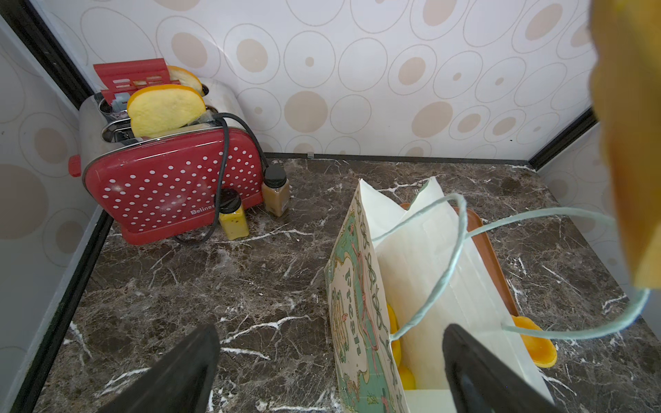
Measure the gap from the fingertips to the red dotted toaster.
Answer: Distance is 366 millimeters.
